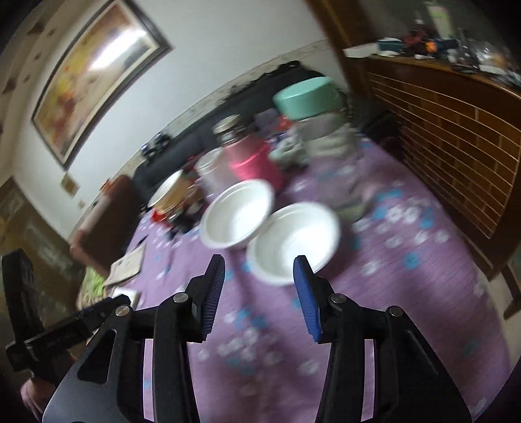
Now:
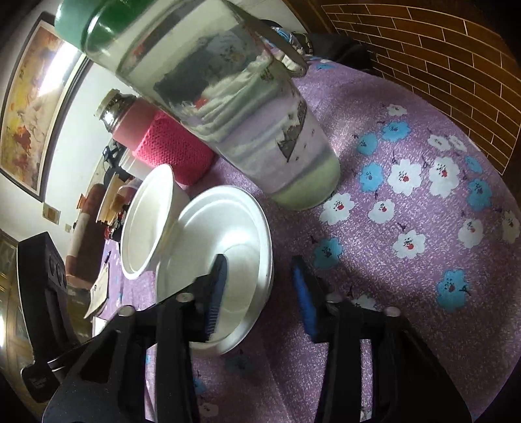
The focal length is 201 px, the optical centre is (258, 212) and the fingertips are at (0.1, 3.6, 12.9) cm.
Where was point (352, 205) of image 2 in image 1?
[367, 225]
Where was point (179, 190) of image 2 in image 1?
[274, 198]
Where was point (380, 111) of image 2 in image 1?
[391, 182]
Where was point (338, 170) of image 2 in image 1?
[363, 208]
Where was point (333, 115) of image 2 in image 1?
[366, 179]
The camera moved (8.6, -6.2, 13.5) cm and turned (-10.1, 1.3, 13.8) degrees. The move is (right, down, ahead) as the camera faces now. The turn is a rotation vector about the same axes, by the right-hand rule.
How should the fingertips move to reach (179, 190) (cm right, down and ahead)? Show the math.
Same point in image 1: (274, 198)
Lens distortion: small
With the camera's turn undone = (274, 198) rotated by (10.1, -1.3, -13.8) degrees = (262, 159)
Disparity in x = 262 − 179 = 83 px
Pixels from centre = 262 − 258 = 4 px
Depth = (focal length × move right − pixels from centre × move ahead) ÷ disparity = (201 × 8.6 − 4 × 13.5) ÷ 83 = (1728.6 − 54) ÷ 83 = 1674.6 ÷ 83 = 20.2 cm
Right of the camera ≈ -8.4 cm
Down from the camera ≈ -2.4 cm
From the fingertips = (right, down, depth) − fingertips = (-8.4, -2.4, 20.2) − (0.1, 3.6, 12.9) = (-8.5, -6.0, 7.3) cm
Between the fingers? no
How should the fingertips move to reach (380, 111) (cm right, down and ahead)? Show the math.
Same point in image 1: (391, 182)
Lens distortion: too large to triangulate
Depth ≈ 12.9 cm
Right of the camera ≈ 10.2 cm
Down from the camera ≈ -8.5 cm
From the fingertips = (right, down, depth) − fingertips = (10.2, -8.5, 12.9) − (0.1, 3.6, 12.9) = (10.1, -12.1, 0.0) cm
Between the fingers? no
